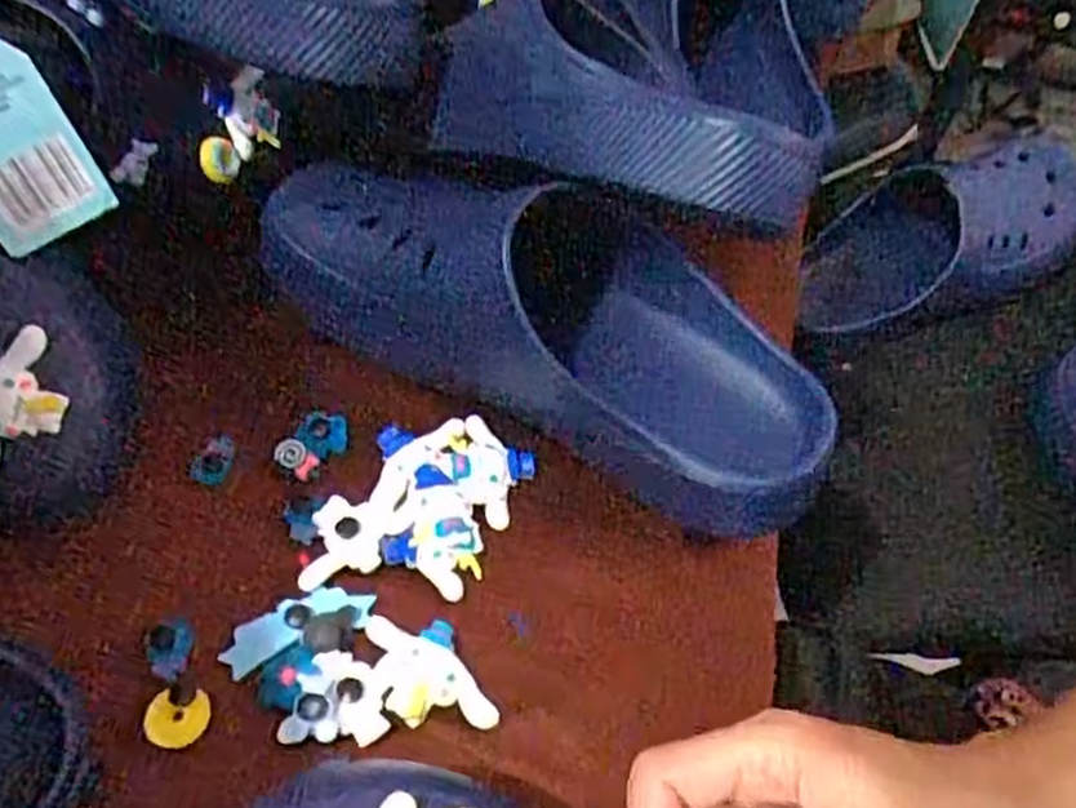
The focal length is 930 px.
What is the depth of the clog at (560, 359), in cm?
46.2
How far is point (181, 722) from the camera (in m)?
0.36
